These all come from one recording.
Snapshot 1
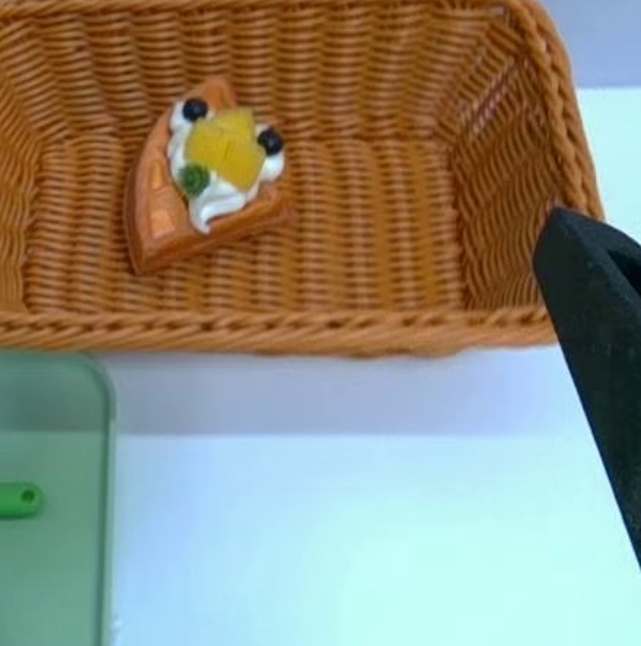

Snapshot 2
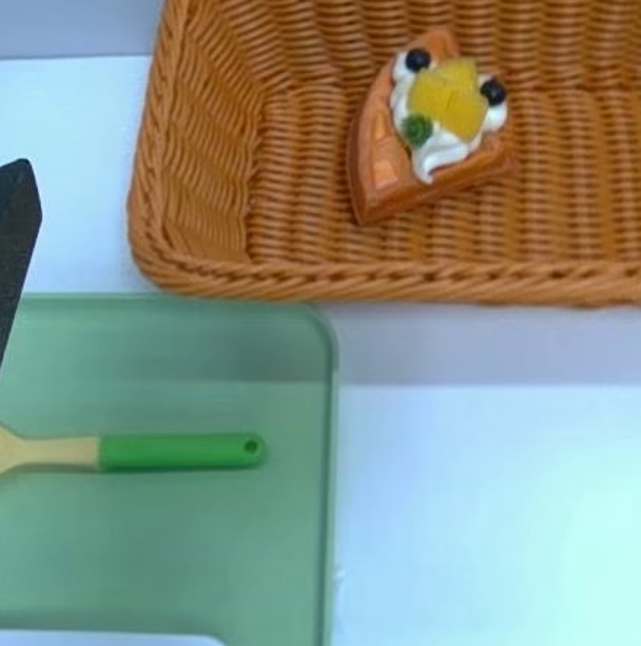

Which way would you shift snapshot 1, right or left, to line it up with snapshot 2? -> Right.
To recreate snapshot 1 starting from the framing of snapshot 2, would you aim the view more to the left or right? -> Right.
